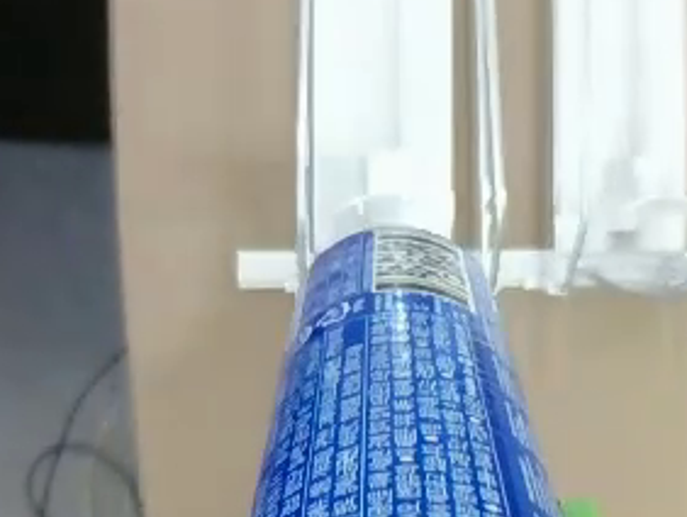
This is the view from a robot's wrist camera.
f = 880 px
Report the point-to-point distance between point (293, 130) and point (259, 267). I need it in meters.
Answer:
0.067
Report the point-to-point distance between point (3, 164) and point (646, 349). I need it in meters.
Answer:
1.142
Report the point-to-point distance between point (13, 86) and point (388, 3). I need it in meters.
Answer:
0.639
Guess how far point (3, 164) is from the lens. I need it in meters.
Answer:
1.313
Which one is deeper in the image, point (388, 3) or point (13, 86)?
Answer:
point (13, 86)
